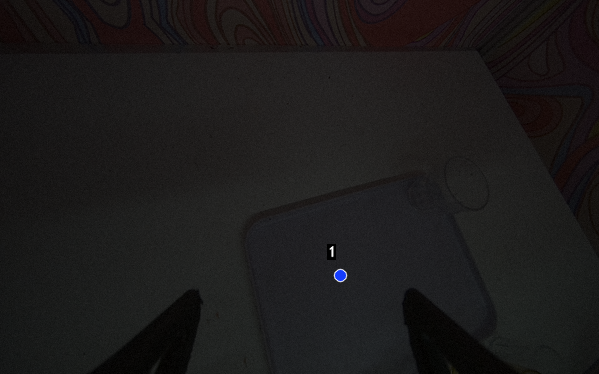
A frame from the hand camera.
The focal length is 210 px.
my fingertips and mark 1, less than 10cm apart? no
